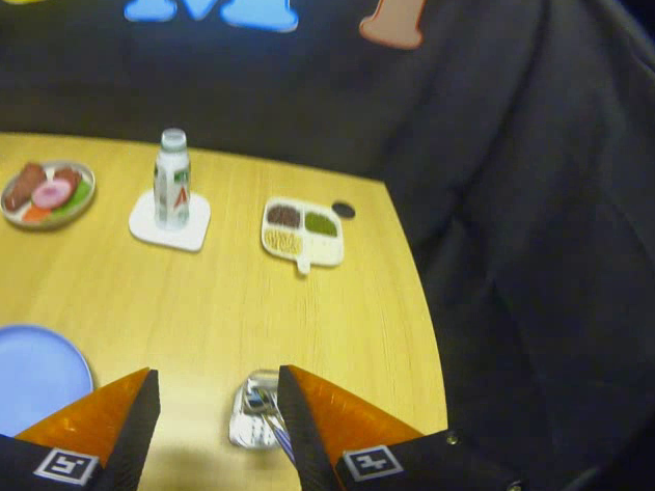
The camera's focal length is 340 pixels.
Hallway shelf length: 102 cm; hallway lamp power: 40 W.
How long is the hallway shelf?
The hallway shelf is 102 cm long.
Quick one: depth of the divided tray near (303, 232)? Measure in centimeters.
Approx. 62.3 centimeters.
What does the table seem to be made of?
The table seems to be made of light-coloured wood.
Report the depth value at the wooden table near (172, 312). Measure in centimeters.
Approx. 44.2 centimeters.
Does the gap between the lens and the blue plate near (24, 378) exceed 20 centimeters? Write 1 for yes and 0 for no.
1
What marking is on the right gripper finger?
A black-and-white square marker
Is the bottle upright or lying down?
Upright
